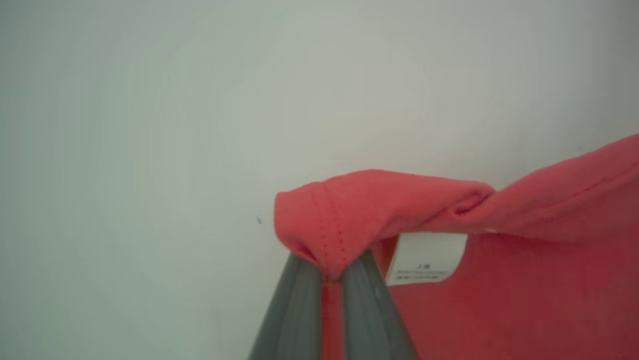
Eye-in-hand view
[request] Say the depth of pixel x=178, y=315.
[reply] 27.7 cm
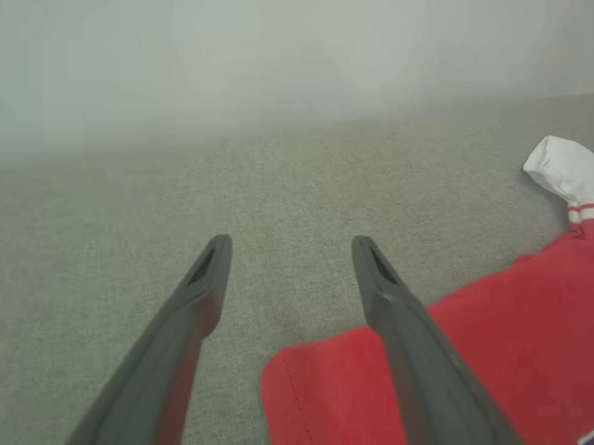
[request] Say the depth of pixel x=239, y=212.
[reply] 22.0 cm
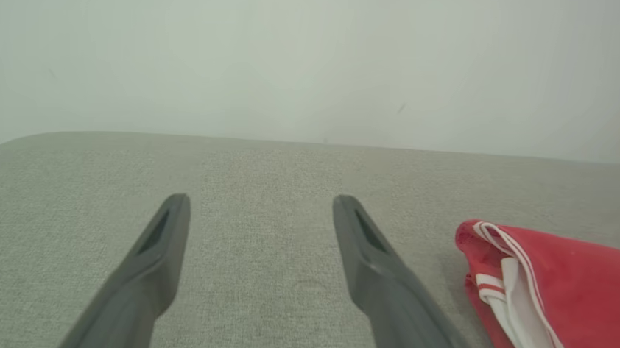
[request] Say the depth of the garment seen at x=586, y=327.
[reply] 21.4 cm
